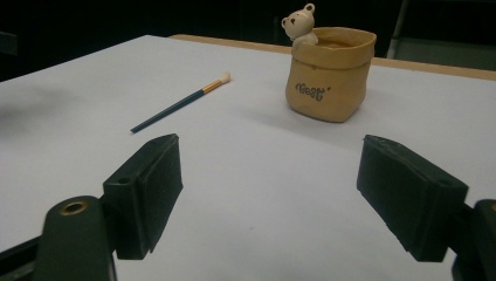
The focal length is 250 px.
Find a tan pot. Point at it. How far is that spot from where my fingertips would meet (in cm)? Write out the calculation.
Where the fingertips would meet: at (267, 159), depth ≈ 11.2 cm
Tan pot: at (325, 86), depth ≈ 23.9 cm
Forward = object depth − fingertip depth = 23.9 − 11.2 = 12.7 cm
Right of the fingertips ≈ 6.5 cm
Down from the fingertips ≈ -6.0 cm
Distance = √(forward² + right² + down²) = √(12.7² + 6.5² + (-6.0)²) = 15.5 cm
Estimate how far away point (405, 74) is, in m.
0.343
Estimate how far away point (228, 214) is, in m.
0.182
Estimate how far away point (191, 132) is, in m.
0.271
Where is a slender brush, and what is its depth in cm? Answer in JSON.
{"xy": [225, 79], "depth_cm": 36.4}
